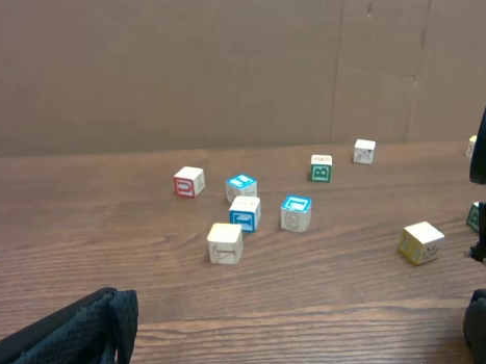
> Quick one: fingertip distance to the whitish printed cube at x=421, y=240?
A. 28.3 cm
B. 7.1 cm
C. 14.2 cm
A
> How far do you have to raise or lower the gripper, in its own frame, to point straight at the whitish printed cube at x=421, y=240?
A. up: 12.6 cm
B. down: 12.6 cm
B
